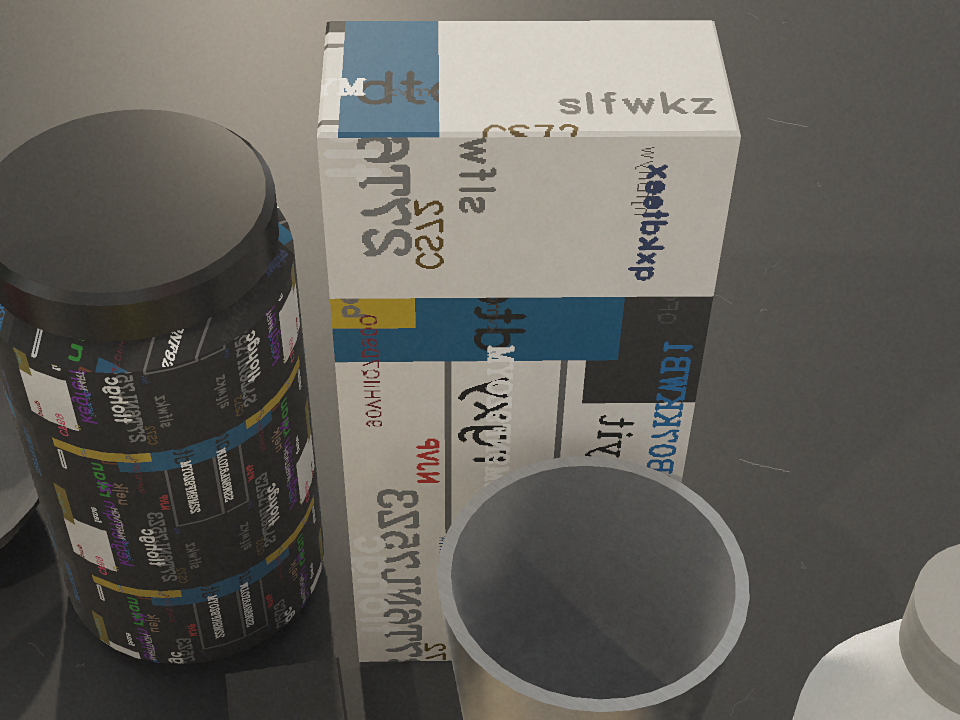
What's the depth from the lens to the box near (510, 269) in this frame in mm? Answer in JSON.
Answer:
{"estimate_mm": 324}
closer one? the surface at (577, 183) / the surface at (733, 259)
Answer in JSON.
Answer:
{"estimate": "surface at (577, 183)"}
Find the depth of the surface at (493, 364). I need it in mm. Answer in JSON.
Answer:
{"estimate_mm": 345}
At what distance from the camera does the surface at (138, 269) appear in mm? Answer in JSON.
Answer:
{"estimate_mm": 334}
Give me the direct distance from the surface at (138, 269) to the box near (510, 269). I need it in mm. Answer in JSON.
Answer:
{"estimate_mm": 83}
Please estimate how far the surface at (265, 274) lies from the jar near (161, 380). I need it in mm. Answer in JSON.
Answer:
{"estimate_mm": 36}
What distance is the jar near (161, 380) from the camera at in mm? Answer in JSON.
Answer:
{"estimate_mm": 343}
